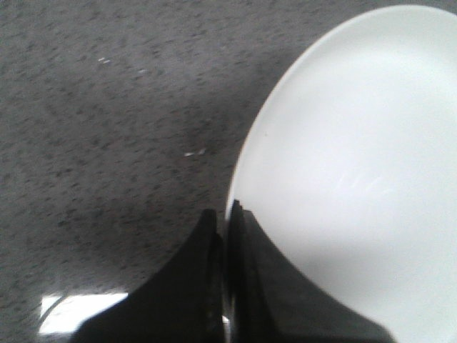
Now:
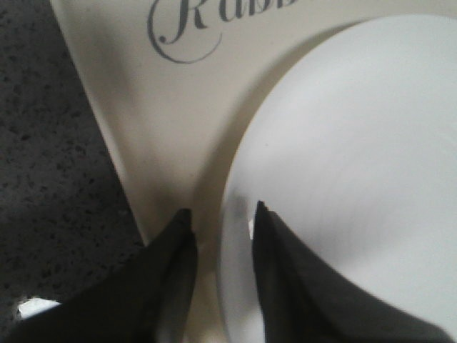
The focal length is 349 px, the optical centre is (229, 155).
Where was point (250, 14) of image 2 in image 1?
out of view
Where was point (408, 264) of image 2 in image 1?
out of view
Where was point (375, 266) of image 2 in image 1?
out of view
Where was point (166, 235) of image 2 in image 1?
on the gripper
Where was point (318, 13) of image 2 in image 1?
out of view
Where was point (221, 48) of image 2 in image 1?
out of view
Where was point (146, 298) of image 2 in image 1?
on the gripper
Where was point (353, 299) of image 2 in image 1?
on the gripper
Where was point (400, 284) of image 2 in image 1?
out of view
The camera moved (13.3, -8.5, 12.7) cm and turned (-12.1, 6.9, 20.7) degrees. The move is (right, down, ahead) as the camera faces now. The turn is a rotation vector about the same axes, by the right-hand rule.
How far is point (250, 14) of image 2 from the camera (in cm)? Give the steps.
Match in image 1: out of view, so can't triangulate
Estimated depth ~ 14.2 cm
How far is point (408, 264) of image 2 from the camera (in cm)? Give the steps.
Match in image 1: out of view, so can't triangulate
Estimated depth ~ 15.4 cm
